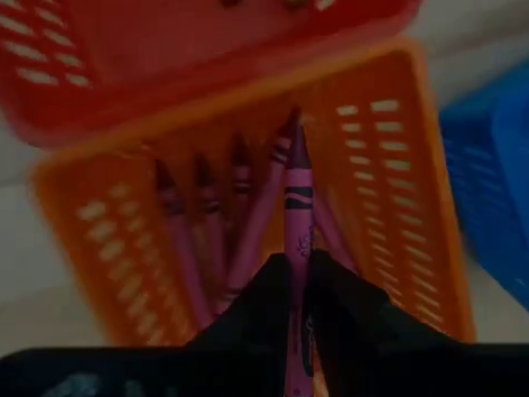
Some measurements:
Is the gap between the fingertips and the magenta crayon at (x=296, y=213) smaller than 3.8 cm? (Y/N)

Y

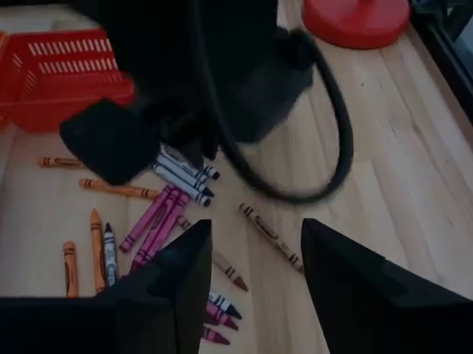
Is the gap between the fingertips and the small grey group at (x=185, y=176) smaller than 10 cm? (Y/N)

N

